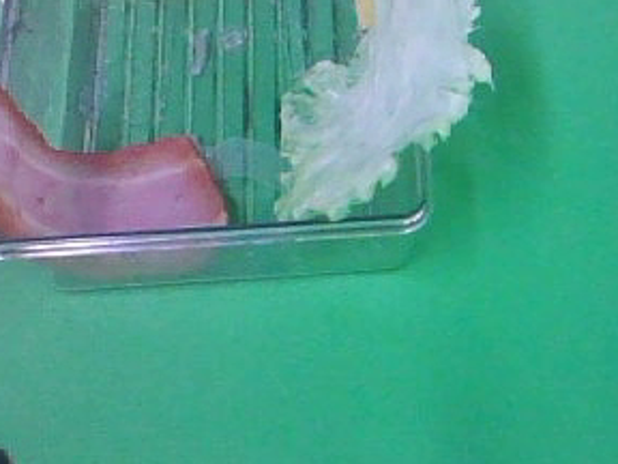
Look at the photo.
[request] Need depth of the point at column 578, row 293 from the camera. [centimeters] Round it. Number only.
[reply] 35
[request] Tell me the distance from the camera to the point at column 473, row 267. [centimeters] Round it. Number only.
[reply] 36
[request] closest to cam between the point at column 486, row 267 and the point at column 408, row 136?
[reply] point at column 408, row 136
